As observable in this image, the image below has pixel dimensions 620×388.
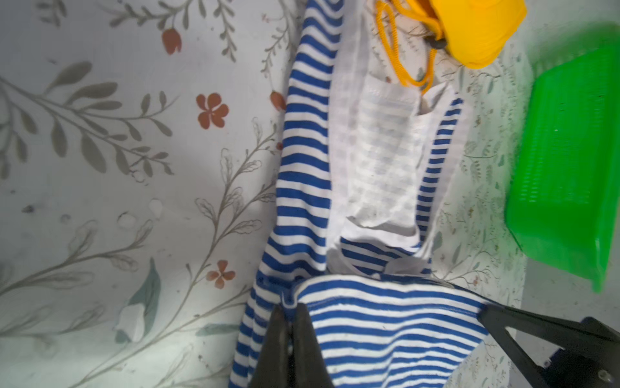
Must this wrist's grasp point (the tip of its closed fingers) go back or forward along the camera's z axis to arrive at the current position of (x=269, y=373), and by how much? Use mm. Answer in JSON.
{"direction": "back", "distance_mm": 35}

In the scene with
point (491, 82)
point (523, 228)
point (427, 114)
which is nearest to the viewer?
point (427, 114)

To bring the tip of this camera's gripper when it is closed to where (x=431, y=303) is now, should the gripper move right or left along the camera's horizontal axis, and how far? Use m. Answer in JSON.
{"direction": "right", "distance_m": 0.098}

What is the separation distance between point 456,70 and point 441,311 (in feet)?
0.729

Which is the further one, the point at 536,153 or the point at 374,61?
the point at 536,153

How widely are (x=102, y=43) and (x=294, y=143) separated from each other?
0.089 m

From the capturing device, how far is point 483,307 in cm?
17.4

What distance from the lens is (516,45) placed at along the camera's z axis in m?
0.325

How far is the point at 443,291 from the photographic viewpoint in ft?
0.518

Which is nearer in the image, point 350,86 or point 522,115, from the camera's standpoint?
point 350,86

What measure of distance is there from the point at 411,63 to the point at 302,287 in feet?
0.624

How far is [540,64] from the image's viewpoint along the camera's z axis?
1.296ft

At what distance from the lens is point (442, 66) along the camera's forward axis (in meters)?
0.212

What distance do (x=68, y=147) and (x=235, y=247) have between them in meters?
0.077

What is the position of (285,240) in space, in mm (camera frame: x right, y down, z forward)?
(-6, 25, 118)

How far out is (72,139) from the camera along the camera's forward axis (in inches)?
3.24

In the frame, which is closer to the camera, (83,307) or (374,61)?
(83,307)

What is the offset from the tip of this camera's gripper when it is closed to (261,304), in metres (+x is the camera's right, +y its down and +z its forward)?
(-0.019, 0.005, 0.020)

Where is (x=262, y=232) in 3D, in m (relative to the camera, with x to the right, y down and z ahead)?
(-0.020, 0.022, 0.123)

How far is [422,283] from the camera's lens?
15.2cm

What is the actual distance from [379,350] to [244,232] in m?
0.120

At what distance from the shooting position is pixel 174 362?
10.5 cm

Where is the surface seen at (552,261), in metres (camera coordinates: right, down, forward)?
(0.451, 0.114, 0.381)

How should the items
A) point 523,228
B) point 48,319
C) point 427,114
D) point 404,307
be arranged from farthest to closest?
1. point 523,228
2. point 427,114
3. point 404,307
4. point 48,319

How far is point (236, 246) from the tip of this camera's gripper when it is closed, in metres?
0.045

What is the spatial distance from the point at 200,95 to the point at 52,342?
0.111 m

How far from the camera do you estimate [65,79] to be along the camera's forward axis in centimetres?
8.0
